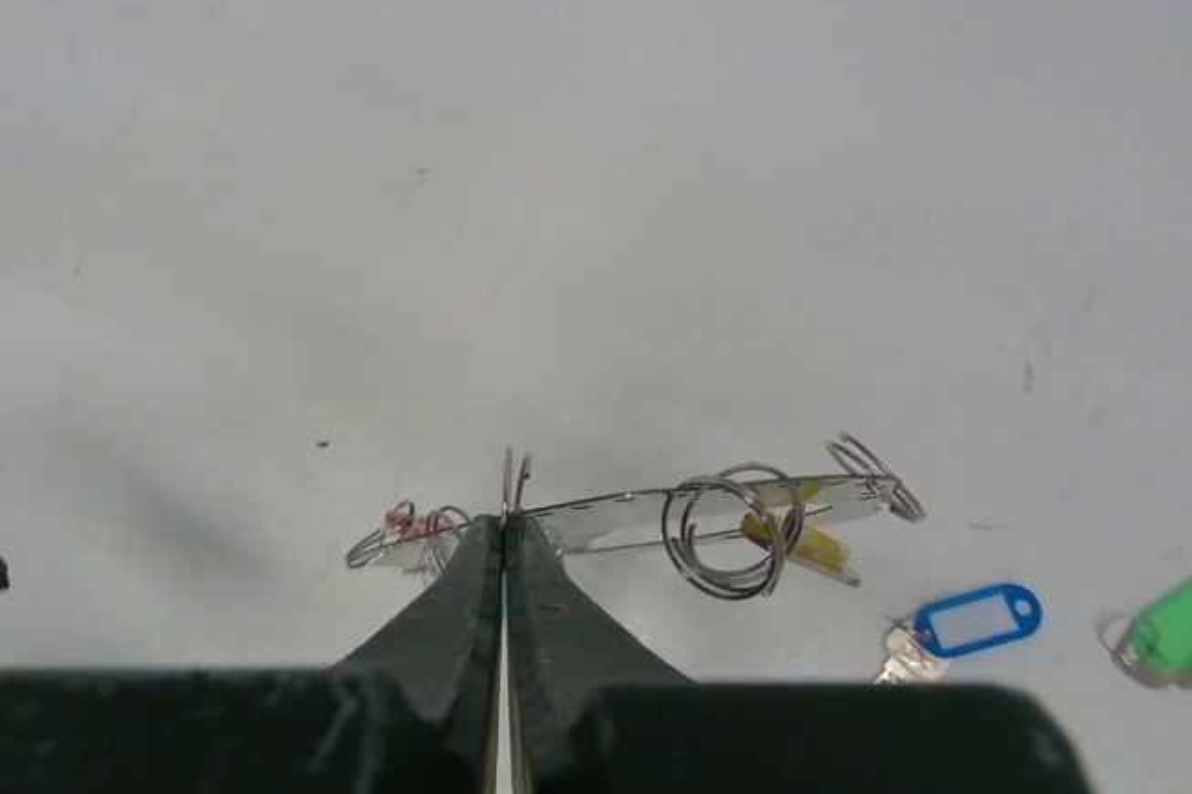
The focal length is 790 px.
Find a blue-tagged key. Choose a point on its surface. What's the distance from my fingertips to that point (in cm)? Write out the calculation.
Where the fingertips would meet: pixel (505, 530), depth ≈ 14.9 cm
Blue-tagged key: pixel (992, 616), depth ≈ 31.1 cm
Forward = object depth - fingertip depth = 31.1 - 14.9 = 16.2 cm
Right of the fingertips ≈ 19.2 cm
Down from the fingertips ≈ 5.4 cm
Distance = sqrt(forward^2 + right^2 + down^2) = sqrt(16.2^2 + 19.2^2 + 5.4^2) = 25.7 cm
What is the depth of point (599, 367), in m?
0.384
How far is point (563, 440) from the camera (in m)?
0.381
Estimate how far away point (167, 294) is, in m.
0.471
